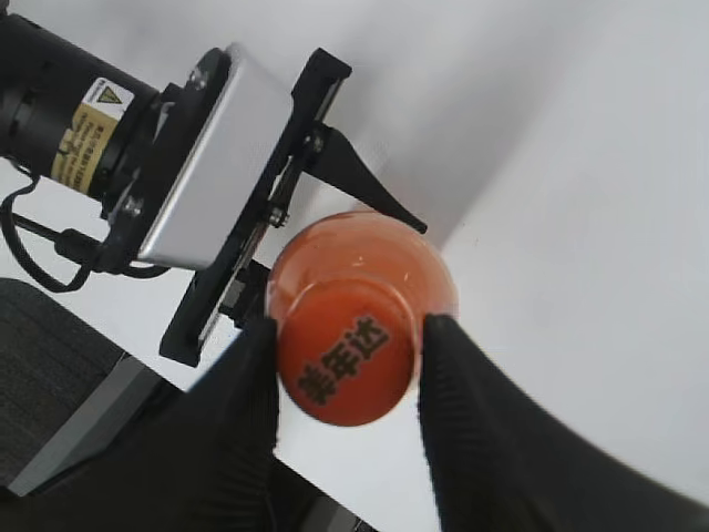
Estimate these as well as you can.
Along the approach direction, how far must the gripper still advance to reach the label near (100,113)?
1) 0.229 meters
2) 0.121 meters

2

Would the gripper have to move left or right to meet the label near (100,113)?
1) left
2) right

1

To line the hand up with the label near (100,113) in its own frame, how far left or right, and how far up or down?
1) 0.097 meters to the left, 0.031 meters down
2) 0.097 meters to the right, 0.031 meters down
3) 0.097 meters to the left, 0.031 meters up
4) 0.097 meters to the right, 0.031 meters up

3

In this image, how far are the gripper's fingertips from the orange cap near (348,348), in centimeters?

1.3 centimeters

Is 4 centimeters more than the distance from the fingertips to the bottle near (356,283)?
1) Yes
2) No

1

